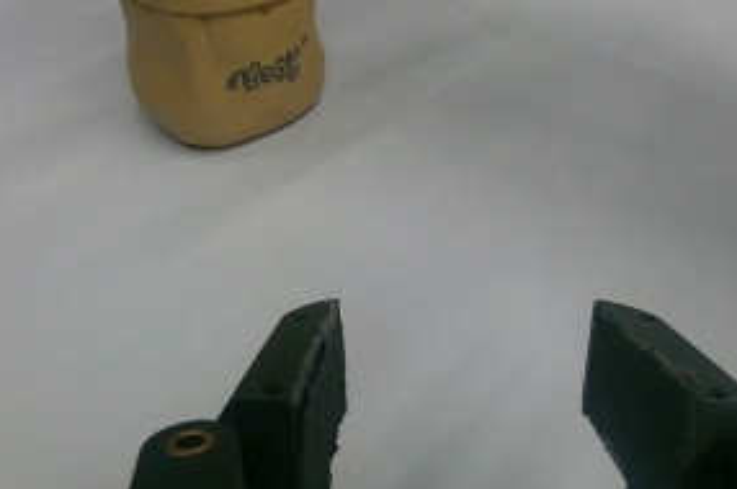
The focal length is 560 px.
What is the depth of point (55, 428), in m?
0.174
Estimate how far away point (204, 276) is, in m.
0.211
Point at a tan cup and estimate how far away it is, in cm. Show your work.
Position in the image: (225, 55)
Opposite edges: (130, 73), (323, 73)
Size in pixels = 323 - 130 = 193 px
Physical size ≈ 8.0 cm
Distance = focal length · physical size / size in pixels = 560 · 8.0 / 193 = 23.2 cm
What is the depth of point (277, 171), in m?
0.247
